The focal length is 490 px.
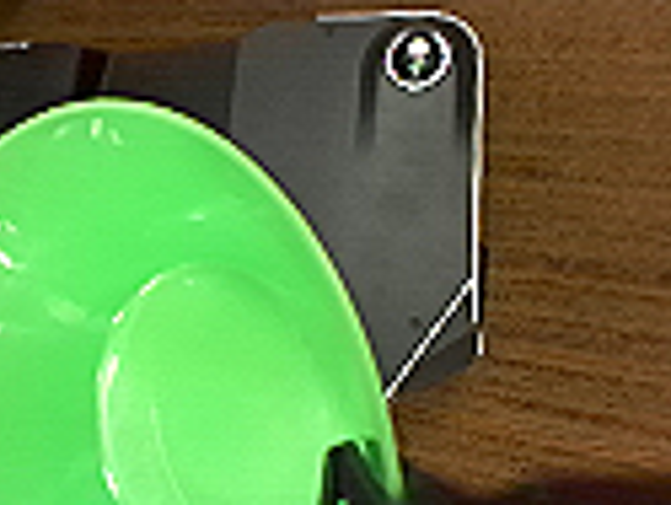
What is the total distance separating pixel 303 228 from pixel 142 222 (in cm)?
6.9

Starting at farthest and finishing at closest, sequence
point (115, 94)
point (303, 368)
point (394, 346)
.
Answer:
point (115, 94) > point (394, 346) > point (303, 368)

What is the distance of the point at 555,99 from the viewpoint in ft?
1.67

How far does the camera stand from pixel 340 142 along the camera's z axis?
1.450 ft

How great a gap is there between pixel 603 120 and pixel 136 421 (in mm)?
527

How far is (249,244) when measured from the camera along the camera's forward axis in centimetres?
15.2

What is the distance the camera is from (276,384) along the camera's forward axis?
0.16m

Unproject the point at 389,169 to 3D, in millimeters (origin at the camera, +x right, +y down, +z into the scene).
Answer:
(46, -73, 431)

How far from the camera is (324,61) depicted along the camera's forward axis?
1.504 ft

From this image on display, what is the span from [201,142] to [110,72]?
51.5 centimetres

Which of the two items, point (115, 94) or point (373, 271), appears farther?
point (115, 94)

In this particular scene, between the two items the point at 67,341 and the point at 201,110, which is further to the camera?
the point at 201,110

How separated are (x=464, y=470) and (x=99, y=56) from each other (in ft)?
2.25

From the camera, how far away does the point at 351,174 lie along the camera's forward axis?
1.426ft

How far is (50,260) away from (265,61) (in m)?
0.36

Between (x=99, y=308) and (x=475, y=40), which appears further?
(x=475, y=40)

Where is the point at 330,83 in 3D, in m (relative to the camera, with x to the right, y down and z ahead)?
(-0.006, -0.158, 0.454)

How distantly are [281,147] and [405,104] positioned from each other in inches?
4.60

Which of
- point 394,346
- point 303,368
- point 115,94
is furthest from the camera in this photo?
point 115,94

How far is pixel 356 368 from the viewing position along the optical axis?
12.3cm

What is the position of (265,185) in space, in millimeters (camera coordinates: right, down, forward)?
(-19, -18, 130)

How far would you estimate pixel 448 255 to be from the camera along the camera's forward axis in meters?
0.41

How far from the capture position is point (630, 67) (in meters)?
0.55
